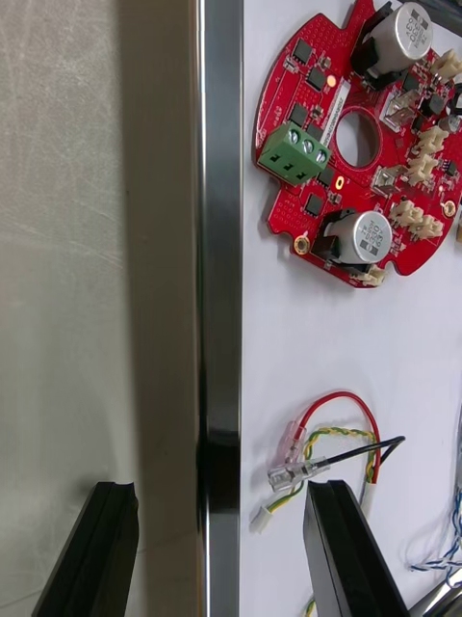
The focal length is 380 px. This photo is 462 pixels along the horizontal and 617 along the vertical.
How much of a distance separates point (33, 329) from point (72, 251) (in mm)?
22

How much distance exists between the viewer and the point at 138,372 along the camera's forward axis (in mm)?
111

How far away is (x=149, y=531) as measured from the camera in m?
0.121

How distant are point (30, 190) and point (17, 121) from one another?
0.015m

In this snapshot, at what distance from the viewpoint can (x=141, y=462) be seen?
0.116 meters

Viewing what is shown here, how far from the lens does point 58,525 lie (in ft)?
0.346

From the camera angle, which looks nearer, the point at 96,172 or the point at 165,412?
the point at 96,172

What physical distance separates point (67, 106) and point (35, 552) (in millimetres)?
117

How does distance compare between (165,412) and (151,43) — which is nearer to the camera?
(151,43)

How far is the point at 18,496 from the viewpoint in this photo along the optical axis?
99 mm

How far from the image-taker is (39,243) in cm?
9.2

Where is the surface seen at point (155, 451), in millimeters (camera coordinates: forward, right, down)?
(118, -21, 45)

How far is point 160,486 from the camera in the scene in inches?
4.76

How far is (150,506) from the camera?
0.395 feet

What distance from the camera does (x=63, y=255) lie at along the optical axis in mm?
95

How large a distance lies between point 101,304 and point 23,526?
63 mm

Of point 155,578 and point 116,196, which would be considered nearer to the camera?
point 116,196

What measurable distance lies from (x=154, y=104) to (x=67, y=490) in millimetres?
108

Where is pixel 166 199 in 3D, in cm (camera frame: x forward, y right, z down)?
(10.7, -1.6, -3.1)

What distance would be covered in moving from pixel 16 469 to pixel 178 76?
11.3cm

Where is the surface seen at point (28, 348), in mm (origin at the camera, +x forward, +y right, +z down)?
(94, -49, 10)
